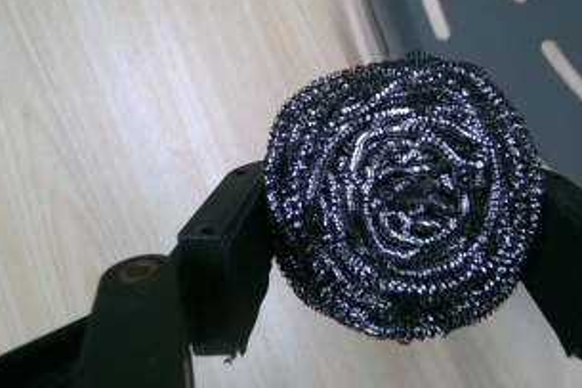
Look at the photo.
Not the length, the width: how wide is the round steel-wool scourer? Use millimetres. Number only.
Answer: 45
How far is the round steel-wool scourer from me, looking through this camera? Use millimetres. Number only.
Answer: 65
